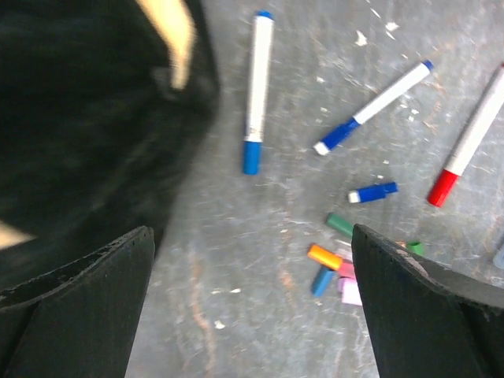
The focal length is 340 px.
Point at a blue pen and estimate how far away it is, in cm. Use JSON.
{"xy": [416, 75], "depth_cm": 27.8}
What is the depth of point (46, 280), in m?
0.088
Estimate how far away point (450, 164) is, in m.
0.276
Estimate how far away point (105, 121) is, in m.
0.195
